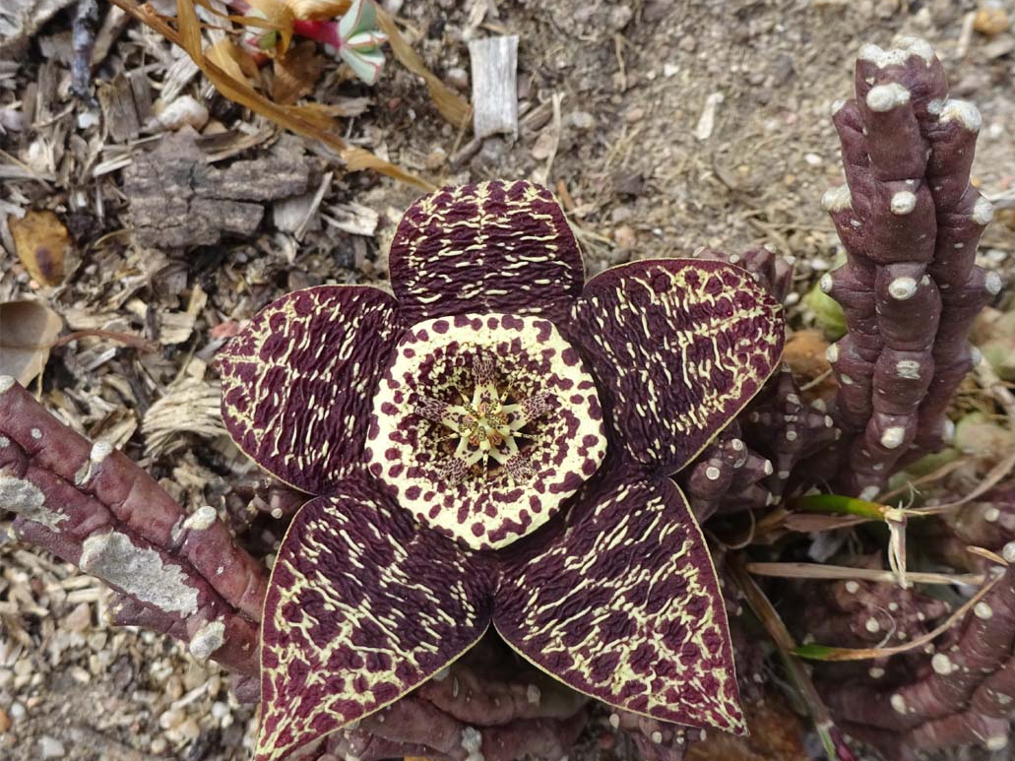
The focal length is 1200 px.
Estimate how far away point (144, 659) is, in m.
0.153
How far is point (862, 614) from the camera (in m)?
0.132
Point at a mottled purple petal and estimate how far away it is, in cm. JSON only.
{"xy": [360, 616], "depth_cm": 11.8}
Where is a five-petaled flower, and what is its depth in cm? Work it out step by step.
Pixel: (497, 467)
Opposite edges: (256, 750), (725, 263)
Apparent size = sqrt((725 - 256)^2 + (750 - 263)^2) = 676 px
Real size ≈ 7.1 cm
Depth = focal length * real size / apparent size = 1200 * 7.1 / 676 = 12.6 cm
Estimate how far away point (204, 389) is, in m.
0.155
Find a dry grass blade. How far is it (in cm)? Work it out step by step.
Pixel: (856, 574)
Opposite edges: (746, 567), (985, 579)
Apparent size = sqrt((985 - 746)^2 + (579 - 567)^2) = 239 px
Real size ≈ 2.7 cm
Depth = focal length * real size / apparent size = 1200 * 2.7 / 239 = 13.6 cm
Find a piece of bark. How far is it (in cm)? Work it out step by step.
Pixel: (206, 193)
Opposite edges: (130, 203), (307, 179)
Apparent size = sqrt((307 - 130)^2 + (203 - 179)^2) = 179 px
Real size ≈ 2.3 cm
Depth = focal length * real size / apparent size = 1200 * 2.3 / 179 = 15.4 cm
